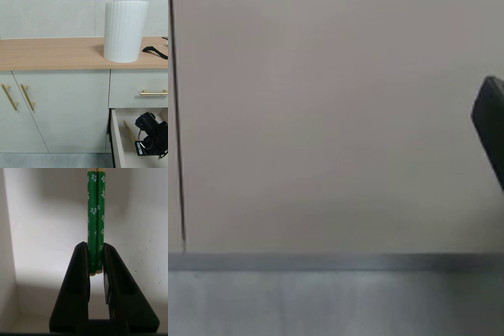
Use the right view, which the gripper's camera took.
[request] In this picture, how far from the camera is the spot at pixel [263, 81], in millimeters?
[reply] 525 mm
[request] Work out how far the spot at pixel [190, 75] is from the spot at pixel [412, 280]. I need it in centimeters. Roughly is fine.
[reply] 47 cm
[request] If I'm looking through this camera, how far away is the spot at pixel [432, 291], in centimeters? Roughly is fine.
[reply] 86 cm
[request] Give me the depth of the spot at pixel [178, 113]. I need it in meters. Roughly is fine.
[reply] 0.53 m
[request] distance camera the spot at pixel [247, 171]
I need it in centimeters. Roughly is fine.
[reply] 60 cm
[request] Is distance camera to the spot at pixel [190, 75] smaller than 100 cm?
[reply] Yes
